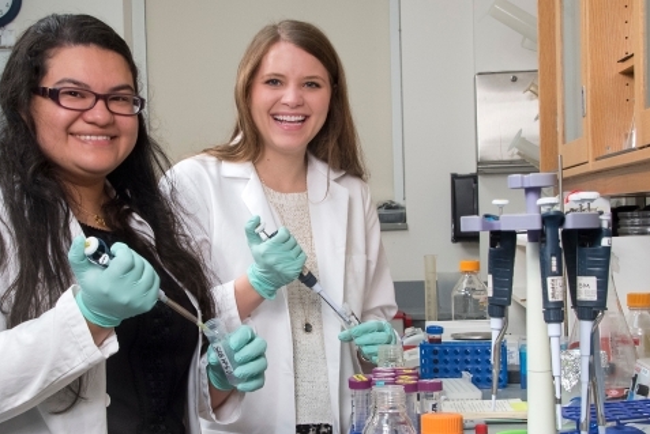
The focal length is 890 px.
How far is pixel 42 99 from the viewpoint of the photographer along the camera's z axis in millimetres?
1348

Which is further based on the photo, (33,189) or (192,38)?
(192,38)

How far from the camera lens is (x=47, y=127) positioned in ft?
4.42

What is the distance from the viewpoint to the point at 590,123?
197 centimetres

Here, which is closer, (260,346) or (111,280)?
(111,280)

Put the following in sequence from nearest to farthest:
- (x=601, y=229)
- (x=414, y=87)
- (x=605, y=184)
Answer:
(x=601, y=229)
(x=605, y=184)
(x=414, y=87)

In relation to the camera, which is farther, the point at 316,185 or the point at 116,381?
the point at 316,185

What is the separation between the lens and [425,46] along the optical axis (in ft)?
11.8

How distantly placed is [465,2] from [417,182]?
74 centimetres

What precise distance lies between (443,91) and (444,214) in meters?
0.49

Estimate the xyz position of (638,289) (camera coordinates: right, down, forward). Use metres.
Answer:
(0.75, 0.17, 2.18)

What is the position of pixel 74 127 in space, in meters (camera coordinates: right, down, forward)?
(-0.39, -0.14, 1.35)

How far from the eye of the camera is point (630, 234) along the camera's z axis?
93.7 inches

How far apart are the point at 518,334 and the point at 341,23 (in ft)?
5.38

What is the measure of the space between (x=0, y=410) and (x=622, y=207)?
1899 mm

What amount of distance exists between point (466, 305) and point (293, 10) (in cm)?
141

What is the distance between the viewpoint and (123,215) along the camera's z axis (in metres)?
1.50

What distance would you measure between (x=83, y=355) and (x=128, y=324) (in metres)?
0.23

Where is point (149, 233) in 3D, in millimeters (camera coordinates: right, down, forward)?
(-303, 28, 1516)

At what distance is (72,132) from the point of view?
4.44 ft

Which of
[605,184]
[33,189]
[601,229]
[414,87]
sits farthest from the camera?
[414,87]

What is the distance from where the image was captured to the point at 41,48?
1367 millimetres

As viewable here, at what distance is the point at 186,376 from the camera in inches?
57.6
